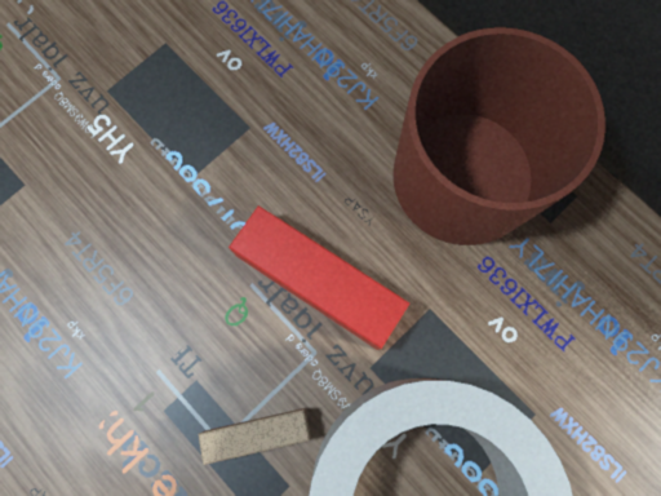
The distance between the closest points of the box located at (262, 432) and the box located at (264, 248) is 45 millimeters.
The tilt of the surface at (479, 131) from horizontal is 0°.
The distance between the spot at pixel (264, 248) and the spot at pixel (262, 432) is 89 millimeters.
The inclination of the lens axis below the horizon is 78°.
